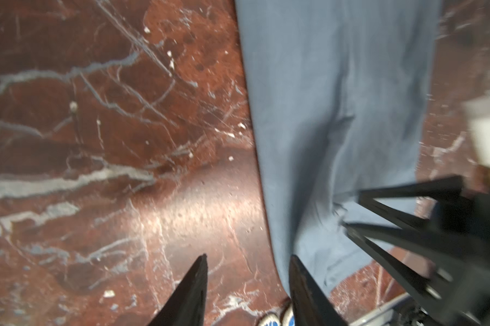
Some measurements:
> I need the approach-axis distance from the fingertips to the grey cloth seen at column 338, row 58. Report lengths in m. Tell me briefly.
Around 0.124 m forward.
> Quick one: lateral offset from the jaws to the grey cloth? Report lengths in m. Tell me briefly.
About 0.084 m to the right.
> From the gripper's perspective, how far above or below its aim is the grey cloth? Report lengths in m. Tell me briefly.
0.092 m up.
